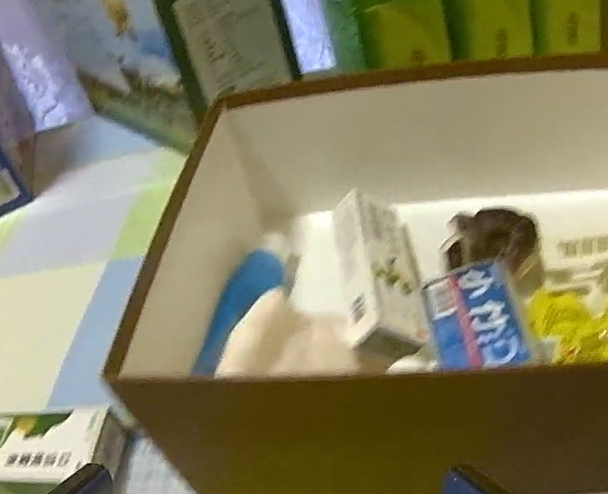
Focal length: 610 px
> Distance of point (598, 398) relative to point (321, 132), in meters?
0.275 m.
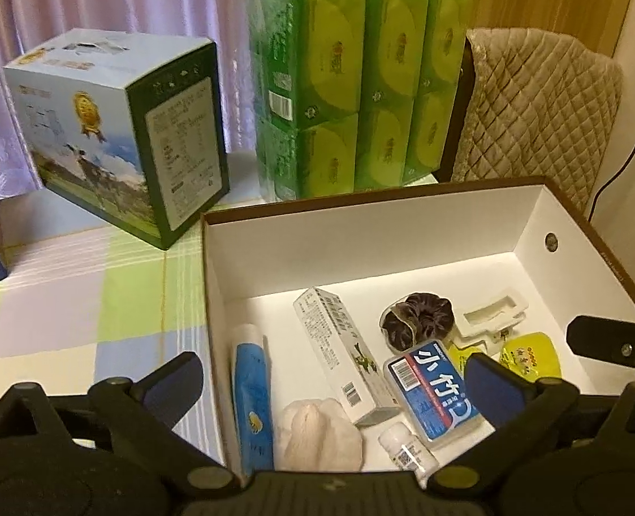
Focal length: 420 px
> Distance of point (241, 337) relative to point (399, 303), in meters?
0.138 m.
